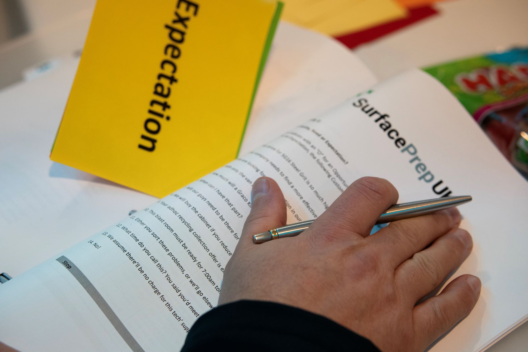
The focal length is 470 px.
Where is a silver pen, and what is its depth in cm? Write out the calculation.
Position in the image: (382, 219)
Opposite edges: (253, 238), (470, 198)
Apparent size = √((470 - 253)² + (238 - 198)²) = 221 px
Actual size ≈ 13.3 cm
Distance = focal length · actual size / apparent size = 470 · 13.3 / 221 = 28.3 cm
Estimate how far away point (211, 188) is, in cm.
29.2
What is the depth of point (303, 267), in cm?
23.8
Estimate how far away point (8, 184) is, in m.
0.324
